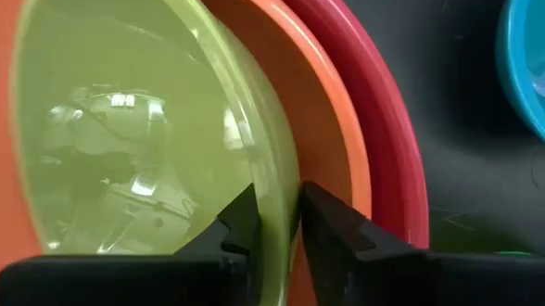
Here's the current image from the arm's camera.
Determine if the end effector, advanced 5 in along its pointing direction, would still be short of the blue bowl at [521, 31]. Write 1 for yes and 0 for no. 0
L/R offset to the blue bowl at [521, 31] from the tips in inches? Answer in a sentence. The lateral shift required before the jaws line up with the blue bowl at [521, 31] is 5 in right.
Along the gripper frame's vertical axis, how far is the blue bowl at [521, 31] from where the gripper points in inches? Answer in a sentence. According to the wrist camera, the blue bowl at [521, 31] sits relative to the claw's center line at 2 in up.
